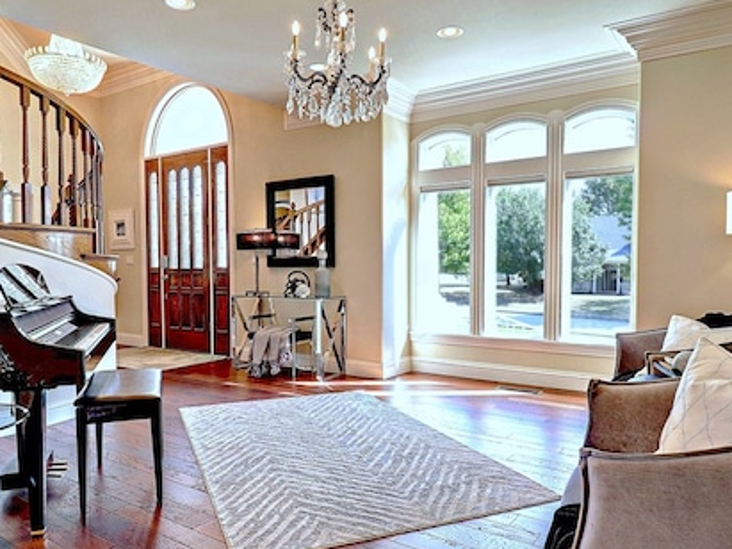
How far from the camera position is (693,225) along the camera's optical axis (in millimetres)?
4239

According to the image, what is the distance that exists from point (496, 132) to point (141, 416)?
443 centimetres

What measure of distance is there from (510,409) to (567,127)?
8.64 feet

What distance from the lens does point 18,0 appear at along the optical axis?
396 centimetres

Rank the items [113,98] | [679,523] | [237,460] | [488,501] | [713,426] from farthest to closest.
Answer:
1. [113,98]
2. [237,460]
3. [488,501]
4. [713,426]
5. [679,523]

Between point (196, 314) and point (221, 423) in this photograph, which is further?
point (196, 314)

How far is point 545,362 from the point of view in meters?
5.55

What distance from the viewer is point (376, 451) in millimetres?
3693

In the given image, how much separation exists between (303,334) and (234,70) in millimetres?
2684

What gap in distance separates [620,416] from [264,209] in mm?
5534

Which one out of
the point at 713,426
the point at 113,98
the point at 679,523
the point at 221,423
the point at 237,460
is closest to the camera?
the point at 679,523

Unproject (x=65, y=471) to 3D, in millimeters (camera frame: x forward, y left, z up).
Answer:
(3346, 1733, -1137)

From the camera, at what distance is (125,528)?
262 cm

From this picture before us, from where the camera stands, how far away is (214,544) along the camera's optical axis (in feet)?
8.10

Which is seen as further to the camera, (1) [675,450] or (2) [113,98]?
(2) [113,98]

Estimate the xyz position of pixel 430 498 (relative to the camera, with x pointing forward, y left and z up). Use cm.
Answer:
(295, -33, -115)

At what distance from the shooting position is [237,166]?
23.6ft

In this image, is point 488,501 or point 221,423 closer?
point 488,501

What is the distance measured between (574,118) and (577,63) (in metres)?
0.47

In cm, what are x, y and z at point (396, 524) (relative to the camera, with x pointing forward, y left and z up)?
(264, -14, -116)

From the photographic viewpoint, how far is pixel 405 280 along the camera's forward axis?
6.38 meters

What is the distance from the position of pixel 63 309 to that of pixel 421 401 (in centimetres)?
286

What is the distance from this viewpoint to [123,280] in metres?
8.44
